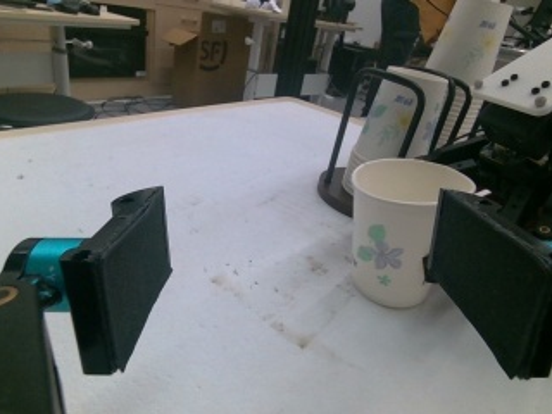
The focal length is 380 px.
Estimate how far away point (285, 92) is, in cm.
163.6
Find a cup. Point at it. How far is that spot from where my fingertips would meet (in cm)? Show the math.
Where the fingertips would meet: at (297, 231), depth ≈ 11.4 cm
Cup: at (399, 185), depth ≈ 26.3 cm
Ahead = object depth - fingertip depth = 26.3 - 11.4 = 14.9 cm
Right of the fingertips ≈ 8.4 cm
Down from the fingertips ≈ -2.3 cm
Straight-line distance = √(ahead² + right² + down²) = √(14.9² + 8.4² + (-2.3)²) = 17.3 cm
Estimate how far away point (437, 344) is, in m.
0.228
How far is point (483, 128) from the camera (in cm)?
25.3
